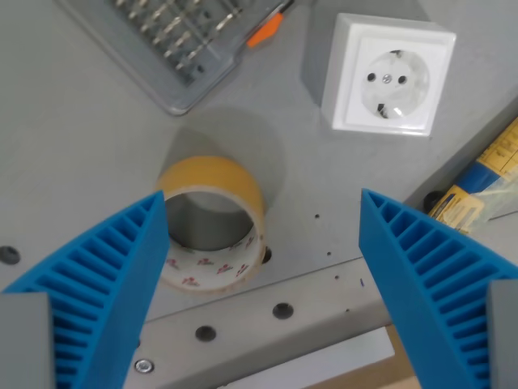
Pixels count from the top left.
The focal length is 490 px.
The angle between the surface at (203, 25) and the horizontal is 4 degrees.
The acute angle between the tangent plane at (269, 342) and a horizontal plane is 0 degrees.
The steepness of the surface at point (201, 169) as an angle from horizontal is 90 degrees.
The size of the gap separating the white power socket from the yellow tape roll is 7 cm.
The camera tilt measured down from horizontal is 64 degrees.
